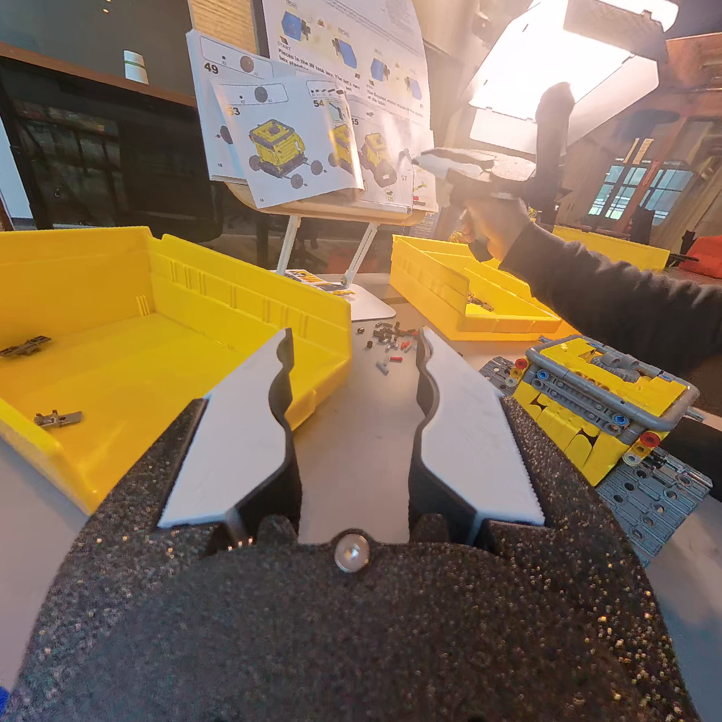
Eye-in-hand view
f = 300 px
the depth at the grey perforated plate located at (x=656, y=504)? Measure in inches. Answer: 7.3in or so.
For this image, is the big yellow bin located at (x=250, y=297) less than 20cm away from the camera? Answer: no
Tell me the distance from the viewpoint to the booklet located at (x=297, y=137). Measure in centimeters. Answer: 34.0cm or so.
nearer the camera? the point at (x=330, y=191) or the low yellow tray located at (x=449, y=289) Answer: The point at (x=330, y=191) is closer.
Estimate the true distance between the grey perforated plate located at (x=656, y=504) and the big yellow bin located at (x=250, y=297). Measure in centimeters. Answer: approx 35.9cm
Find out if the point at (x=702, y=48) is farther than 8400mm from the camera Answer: no
